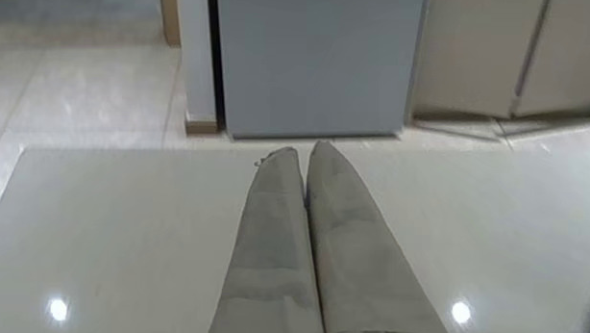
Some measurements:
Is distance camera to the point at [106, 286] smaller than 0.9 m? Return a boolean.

True

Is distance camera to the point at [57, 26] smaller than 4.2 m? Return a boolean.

True

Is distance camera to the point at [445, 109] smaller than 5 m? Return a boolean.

True

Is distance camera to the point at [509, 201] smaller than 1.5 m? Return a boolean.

True

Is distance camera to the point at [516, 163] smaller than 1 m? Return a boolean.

True

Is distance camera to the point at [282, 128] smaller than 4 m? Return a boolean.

True

